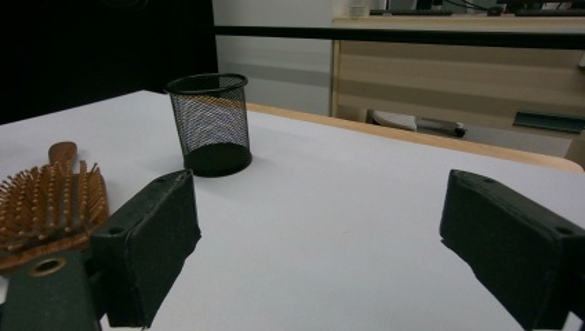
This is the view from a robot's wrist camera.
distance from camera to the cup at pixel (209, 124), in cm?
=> I'd say 31.1 cm.
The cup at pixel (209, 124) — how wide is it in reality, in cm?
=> 7.5 cm, roughly.
